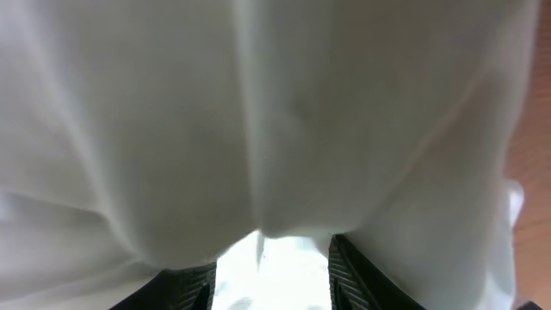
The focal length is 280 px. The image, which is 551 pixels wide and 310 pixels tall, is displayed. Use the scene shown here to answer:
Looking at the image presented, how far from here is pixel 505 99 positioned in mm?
165

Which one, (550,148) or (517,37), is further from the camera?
(550,148)

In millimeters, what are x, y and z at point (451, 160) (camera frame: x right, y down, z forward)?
(106, 4, 164)

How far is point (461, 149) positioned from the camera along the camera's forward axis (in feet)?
0.544

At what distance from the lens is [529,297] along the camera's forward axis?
0.433m

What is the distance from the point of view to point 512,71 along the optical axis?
155 mm

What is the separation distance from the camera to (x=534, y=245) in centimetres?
32.8

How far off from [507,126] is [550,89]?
37mm

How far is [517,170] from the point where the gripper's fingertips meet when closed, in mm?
226

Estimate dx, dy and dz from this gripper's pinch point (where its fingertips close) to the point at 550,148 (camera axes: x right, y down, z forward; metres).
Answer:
(0.224, -0.039, 0.129)

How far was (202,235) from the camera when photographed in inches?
4.16

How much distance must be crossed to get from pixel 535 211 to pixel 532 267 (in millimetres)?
151

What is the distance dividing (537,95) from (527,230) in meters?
0.192

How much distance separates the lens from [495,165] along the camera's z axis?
0.194 meters

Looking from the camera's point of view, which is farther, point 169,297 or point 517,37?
point 517,37

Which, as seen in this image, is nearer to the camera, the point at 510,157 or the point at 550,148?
the point at 510,157

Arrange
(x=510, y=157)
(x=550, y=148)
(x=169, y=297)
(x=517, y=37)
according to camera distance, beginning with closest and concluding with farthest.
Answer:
(x=169, y=297), (x=517, y=37), (x=510, y=157), (x=550, y=148)

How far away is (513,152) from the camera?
0.198 meters

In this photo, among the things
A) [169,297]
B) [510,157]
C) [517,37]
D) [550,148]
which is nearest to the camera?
[169,297]

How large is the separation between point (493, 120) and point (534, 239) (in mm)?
251

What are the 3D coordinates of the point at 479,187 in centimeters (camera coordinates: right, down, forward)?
(14.3, 2.3, 19.1)

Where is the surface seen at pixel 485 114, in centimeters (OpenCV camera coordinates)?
(12.5, -2.3, 16.3)

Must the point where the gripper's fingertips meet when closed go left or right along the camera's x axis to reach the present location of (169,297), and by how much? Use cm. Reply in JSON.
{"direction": "left", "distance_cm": 2.1}

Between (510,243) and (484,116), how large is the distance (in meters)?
0.195

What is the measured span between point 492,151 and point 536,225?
0.196 meters

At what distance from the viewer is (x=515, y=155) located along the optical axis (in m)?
0.201
